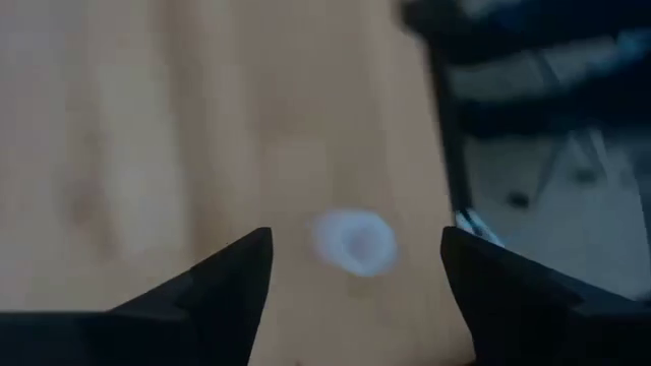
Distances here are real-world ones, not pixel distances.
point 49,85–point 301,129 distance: 139mm
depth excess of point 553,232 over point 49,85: 92mm
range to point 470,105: 253mm
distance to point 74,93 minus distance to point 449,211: -64mm
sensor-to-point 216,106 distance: 199mm
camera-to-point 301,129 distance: 214mm
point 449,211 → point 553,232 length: 100mm
